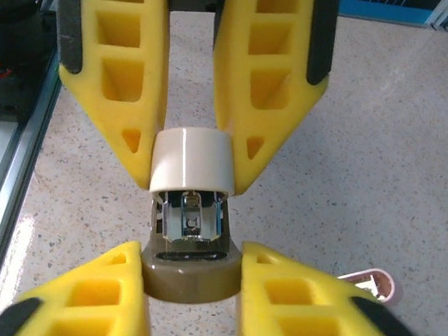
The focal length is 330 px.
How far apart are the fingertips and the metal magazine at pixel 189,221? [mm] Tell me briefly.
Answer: Something like 20 millimetres.
